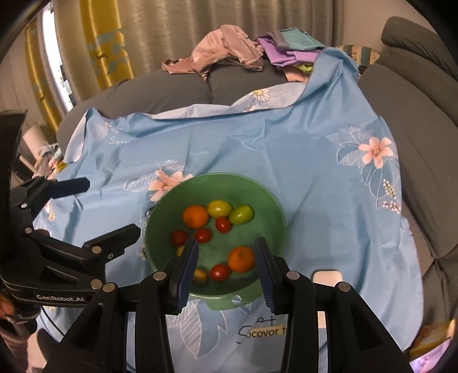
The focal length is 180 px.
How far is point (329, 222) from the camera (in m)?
0.31
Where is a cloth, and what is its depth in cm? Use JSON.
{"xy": [300, 160], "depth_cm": 42.8}
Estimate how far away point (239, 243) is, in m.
0.30
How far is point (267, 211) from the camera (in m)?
0.28
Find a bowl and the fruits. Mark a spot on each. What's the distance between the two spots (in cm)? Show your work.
Bowl: at (217, 198), depth ~ 33.1 cm
Fruits: at (220, 229), depth ~ 30.7 cm
Difference in the image plane ~ 5.6 cm
Depth difference = 33.1 - 30.7 = 2.4 cm
Distance = sqrt(difference in the image plane**2 + depth difference**2) = sqrt(5.6**2 + 2.4**2) = 6.1 cm
